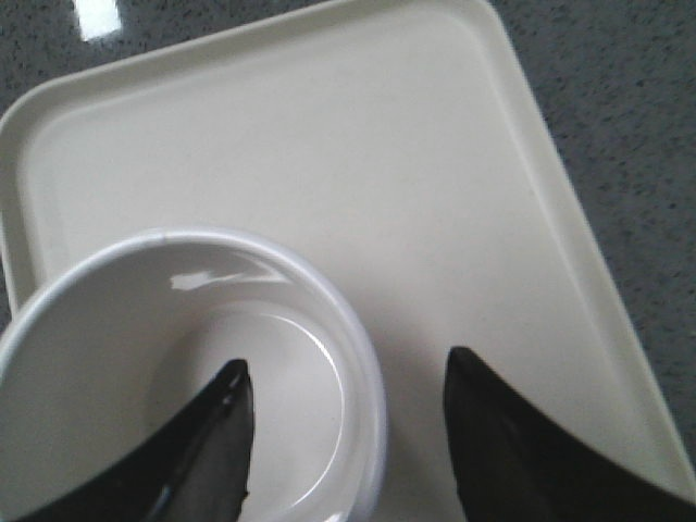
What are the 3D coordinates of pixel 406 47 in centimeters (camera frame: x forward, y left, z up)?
(24.2, -2.8, 9.0)

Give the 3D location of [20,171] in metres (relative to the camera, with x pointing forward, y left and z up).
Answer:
(0.222, 0.134, 0.032)

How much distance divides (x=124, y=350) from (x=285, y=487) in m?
0.08

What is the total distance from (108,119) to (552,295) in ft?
0.66

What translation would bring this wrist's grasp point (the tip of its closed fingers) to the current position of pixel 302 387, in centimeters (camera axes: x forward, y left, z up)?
(9.1, 1.9, -2.2)

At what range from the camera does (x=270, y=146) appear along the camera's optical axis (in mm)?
231

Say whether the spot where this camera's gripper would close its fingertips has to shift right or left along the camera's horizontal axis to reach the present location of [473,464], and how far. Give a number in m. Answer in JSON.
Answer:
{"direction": "right", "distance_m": 0.020}

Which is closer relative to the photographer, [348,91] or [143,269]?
[143,269]

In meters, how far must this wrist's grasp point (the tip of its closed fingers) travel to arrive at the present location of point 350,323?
0.02

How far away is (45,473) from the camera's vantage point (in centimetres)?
14.4

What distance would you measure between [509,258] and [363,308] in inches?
2.49

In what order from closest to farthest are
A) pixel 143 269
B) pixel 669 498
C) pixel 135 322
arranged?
pixel 669 498 → pixel 143 269 → pixel 135 322

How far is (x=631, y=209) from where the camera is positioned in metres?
0.23

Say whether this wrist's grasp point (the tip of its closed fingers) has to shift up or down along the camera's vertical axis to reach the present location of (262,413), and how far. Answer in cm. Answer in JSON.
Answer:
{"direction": "down", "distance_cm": 3.1}

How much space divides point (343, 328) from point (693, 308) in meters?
0.17

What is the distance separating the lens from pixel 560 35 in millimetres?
246

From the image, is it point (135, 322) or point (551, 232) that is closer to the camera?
point (135, 322)

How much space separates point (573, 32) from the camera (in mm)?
247

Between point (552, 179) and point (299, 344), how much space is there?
0.12 metres

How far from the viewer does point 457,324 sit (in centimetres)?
21.4

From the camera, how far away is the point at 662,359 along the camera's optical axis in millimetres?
213

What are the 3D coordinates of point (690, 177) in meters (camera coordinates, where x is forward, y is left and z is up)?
(0.231, -0.148, 0.030)

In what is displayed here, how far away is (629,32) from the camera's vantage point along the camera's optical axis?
0.811 feet

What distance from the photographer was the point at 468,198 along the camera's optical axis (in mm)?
226

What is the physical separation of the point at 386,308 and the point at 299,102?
3.85 inches

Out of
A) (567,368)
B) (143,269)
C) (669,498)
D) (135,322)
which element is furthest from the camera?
(567,368)

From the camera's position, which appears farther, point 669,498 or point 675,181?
point 675,181
